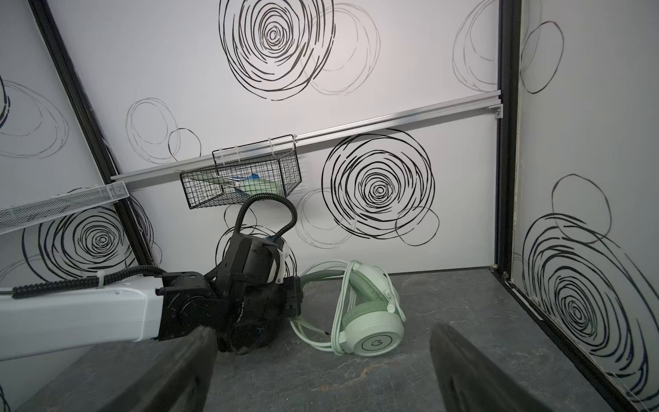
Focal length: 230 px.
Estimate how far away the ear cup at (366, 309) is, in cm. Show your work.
Actual size ≈ 8.2 cm
Endpoints: (342, 320), (385, 301)
Size in the image = √((385 - 342)² + (320 - 301)²) = 47 px
Distance = focal length · actual size / size in the image = 230 · 8.2 / 47 = 40.1 cm
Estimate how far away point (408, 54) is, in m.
0.57
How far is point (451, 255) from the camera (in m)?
0.68
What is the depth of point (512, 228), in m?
0.60
